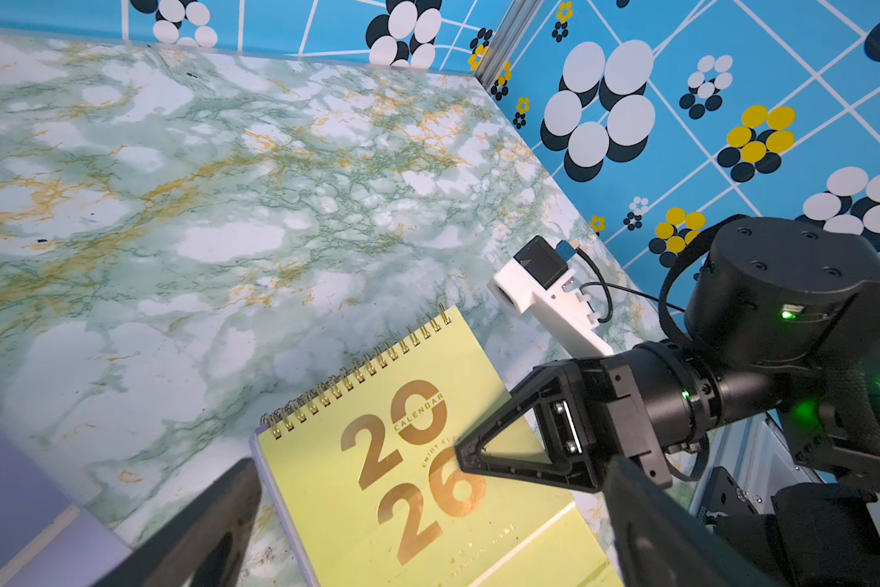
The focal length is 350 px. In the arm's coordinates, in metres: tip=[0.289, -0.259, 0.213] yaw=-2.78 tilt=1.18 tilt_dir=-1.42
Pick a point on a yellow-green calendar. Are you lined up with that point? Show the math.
Yellow-green calendar: at (414, 535)
Spot straight below the gripper: (302, 527)
Offset right in the picture ~ 0.061 m
Offset up in the picture ~ -0.004 m
Picture right, in the arm's axes = (cos(yaw), sin(yaw)) = (cos(-2.78), sin(-2.78)) = (-0.935, -0.354)
Picture up, in the arm's axes = (-sin(yaw), cos(yaw)) = (0.354, -0.935)
Move = offset right * picture right + offset up * picture up = 0.061 * (-0.935, -0.354) + (-0.004) * (0.354, -0.935) = (-0.058, -0.018) m
New position = tip + move = (0.289, -0.259) + (-0.058, -0.018) = (0.231, -0.277) m
Length of the move = sqrt((-0.058)**2 + (-0.018)**2) = 0.061 m
Lined up (within 0.02 m)? 0.061 >= 0.02, so no
